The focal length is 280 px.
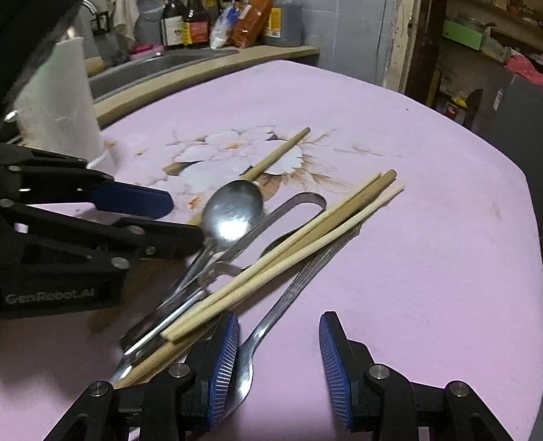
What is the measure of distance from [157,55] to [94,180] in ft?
2.712

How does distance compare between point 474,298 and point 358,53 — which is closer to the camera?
point 474,298

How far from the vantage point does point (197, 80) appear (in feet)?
1.465

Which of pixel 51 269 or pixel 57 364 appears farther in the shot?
pixel 57 364

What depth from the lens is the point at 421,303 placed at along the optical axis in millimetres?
126

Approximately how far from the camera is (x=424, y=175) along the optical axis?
21.1 cm

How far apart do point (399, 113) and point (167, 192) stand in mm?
289

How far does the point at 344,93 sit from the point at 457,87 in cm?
170.0

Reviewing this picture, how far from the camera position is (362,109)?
301 millimetres

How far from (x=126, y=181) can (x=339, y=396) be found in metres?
0.213

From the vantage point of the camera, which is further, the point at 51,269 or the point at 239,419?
the point at 239,419

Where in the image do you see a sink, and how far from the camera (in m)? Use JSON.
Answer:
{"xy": [153, 64], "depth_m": 0.710}

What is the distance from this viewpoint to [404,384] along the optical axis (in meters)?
0.060

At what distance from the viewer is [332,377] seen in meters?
0.083

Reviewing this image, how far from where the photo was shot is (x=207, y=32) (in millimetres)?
676

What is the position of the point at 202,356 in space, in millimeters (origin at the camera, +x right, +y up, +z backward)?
(-23, -44, -80)

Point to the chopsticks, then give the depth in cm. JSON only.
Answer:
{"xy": [277, 258], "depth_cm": 14.3}

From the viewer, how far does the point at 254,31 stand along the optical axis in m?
0.634

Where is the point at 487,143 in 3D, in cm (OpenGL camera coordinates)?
(30.0, 11.8, -28.7)
